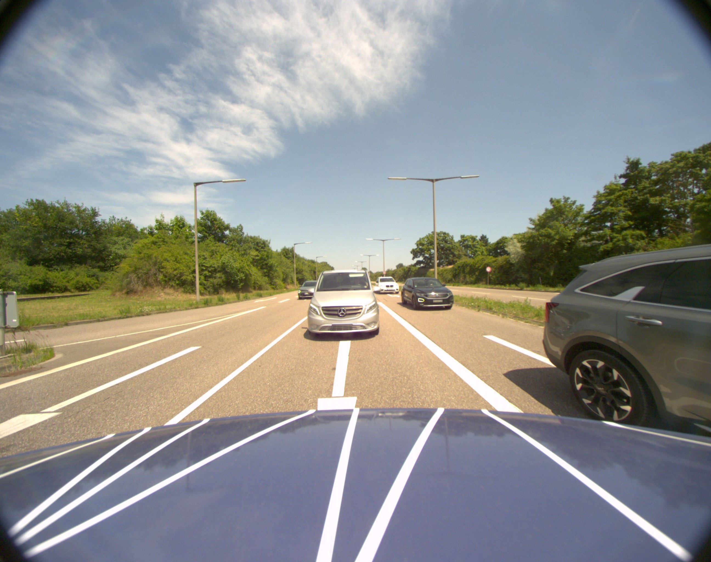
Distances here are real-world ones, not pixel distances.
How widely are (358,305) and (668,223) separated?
30.1 metres

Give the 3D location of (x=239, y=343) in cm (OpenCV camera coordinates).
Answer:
(-324, 164, 691)

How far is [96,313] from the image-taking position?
44.3 feet

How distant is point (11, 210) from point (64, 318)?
52590mm

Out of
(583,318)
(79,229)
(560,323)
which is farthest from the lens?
(79,229)

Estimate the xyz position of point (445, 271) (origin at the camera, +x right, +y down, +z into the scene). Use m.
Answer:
(18.76, -2.61, 52.82)

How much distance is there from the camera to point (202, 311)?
1518 cm

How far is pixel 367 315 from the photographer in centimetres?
623

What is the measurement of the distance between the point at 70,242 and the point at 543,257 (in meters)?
64.2

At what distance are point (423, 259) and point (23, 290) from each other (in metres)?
70.0

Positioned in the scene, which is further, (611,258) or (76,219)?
(76,219)

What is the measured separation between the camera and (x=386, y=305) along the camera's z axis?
15.4m

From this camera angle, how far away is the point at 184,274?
22.0 m

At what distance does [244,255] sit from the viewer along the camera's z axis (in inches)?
1259

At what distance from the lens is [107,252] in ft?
132

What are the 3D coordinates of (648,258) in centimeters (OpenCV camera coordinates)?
(2096, -177, 1793)

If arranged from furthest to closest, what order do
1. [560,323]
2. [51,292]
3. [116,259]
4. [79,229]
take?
[116,259] → [79,229] → [51,292] → [560,323]

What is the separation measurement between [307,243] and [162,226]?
73.6 ft

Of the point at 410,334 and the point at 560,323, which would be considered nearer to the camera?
the point at 560,323

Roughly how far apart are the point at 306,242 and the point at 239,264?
20.3 meters

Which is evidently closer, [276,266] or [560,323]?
[560,323]

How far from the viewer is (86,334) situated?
917 cm

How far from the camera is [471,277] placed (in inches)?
1587
